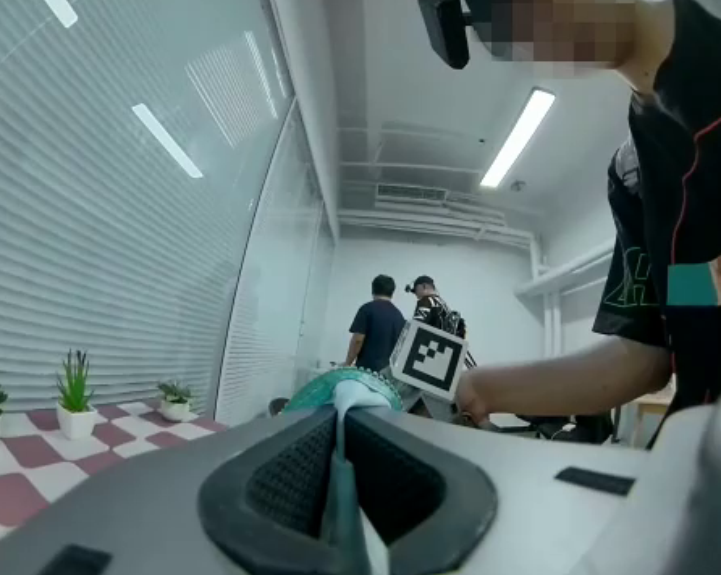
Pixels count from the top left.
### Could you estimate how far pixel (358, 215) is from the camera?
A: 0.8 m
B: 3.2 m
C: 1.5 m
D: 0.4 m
B

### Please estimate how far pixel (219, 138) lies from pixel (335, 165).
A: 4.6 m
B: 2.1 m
B

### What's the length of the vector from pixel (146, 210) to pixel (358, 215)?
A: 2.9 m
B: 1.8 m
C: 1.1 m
A

